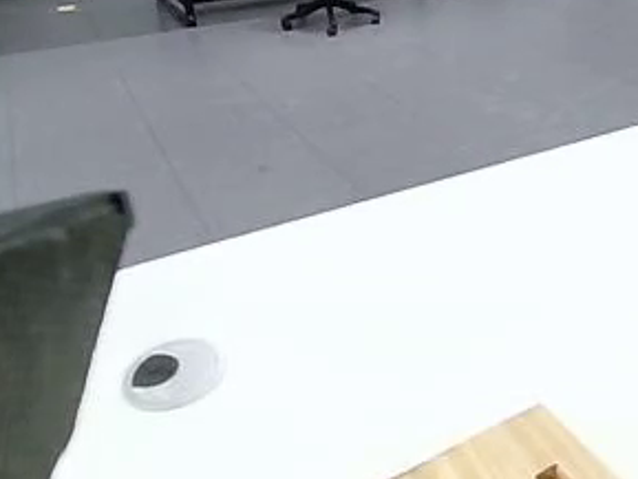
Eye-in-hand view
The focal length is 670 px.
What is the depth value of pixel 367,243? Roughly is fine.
0.52 m
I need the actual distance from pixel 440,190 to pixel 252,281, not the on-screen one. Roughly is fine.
0.20 m
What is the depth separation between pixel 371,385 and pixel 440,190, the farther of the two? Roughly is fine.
0.19 m
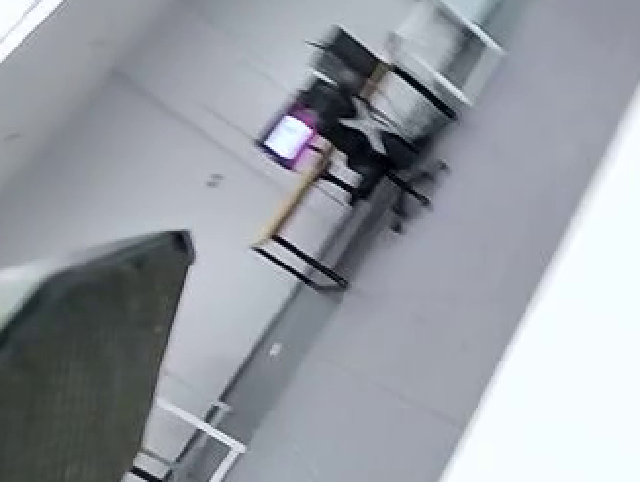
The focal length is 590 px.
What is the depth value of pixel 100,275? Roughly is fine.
0.08 m
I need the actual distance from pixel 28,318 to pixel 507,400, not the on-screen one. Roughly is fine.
0.43 m
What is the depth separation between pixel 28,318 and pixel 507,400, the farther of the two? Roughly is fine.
0.37 m
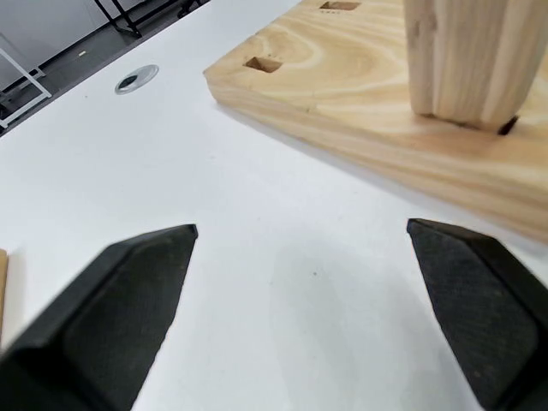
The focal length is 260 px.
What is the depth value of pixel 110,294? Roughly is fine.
0.06 m
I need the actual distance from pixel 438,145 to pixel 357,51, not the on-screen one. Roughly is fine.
0.11 m
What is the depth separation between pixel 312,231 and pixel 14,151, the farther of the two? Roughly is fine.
0.16 m
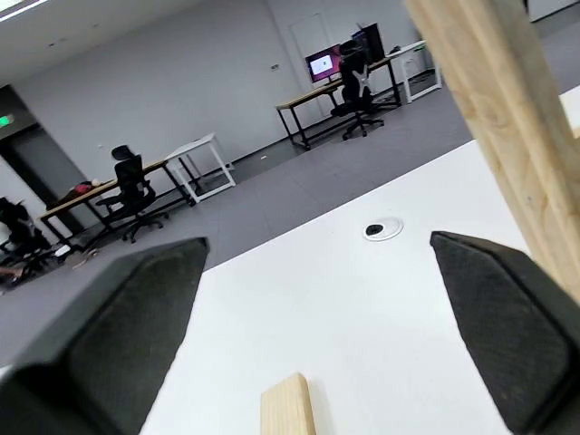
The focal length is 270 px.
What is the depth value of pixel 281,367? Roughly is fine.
0.27 m
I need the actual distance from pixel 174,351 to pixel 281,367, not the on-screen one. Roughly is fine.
0.22 m
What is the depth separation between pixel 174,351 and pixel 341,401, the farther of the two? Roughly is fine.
0.15 m
